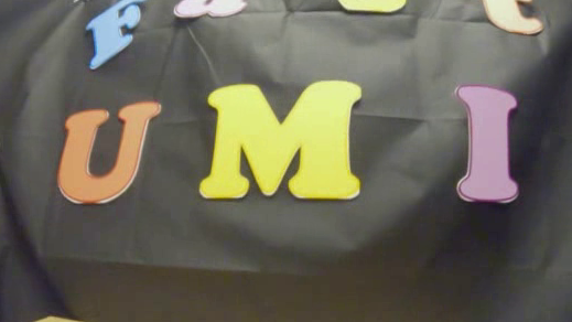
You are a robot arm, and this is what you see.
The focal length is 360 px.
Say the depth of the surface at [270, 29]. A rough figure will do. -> 94 cm.
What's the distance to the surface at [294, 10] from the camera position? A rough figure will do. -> 96 cm.
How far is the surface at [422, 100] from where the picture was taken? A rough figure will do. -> 75 cm.
